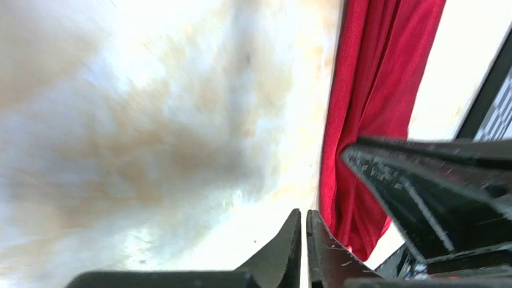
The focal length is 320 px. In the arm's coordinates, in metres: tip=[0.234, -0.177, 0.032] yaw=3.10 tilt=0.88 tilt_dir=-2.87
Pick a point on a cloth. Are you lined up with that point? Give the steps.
Cloth: at (389, 26)
Spot straight below the gripper: (270, 196)
Offset right in the image ≈ 0.086 m
Offset up in the image ≈ 0.070 m
Image right, in the arm's axes = (cos(yaw), sin(yaw)) = (cos(3.10), sin(3.10)) = (-0.999, 0.042)
Image up, in the arm's axes = (-sin(yaw), cos(yaw)) = (-0.042, -0.999)
Move = offset right × image right + offset up × image up = 0.086 × (-0.999, 0.042) + 0.070 × (-0.042, -0.999) = (-0.089, -0.066) m
Target = tip + move = (0.234, -0.177) + (-0.089, -0.066) = (0.145, -0.243) m
Distance to move = √((-0.089)² + (-0.066)²) = 0.111 m
Lined up (within 0.02 m)? 0.111 ≥ 0.02, so no
